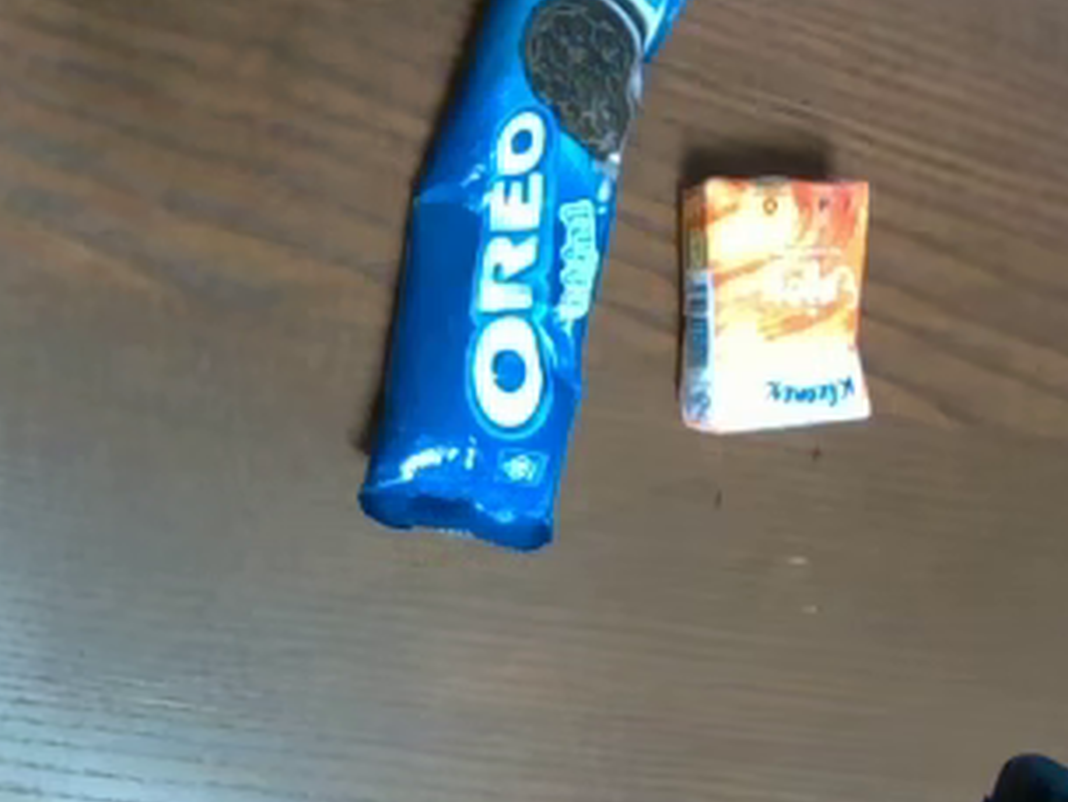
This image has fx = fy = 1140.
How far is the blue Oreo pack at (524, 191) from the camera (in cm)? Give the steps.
Real span ≈ 5.3 cm
Endpoints: (428, 163), (610, 216)
Apparent span = √((610 - 428)² + (216 - 163)²) = 190 px
Distance from the camera = focal length · real span / apparent span = 1140 · 5.3 / 190 = 31.8 cm
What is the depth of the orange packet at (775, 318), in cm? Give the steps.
Real span ≈ 7.2 cm
Endpoints: (775, 180), (775, 425)
Apparent span = 425 - 180 = 245 px
Distance from the camera = focal length · real span / apparent span = 1140 · 7.2 / 245 = 33.5 cm
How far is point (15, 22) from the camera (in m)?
0.30
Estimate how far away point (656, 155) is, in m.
0.35
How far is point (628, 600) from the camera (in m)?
0.36
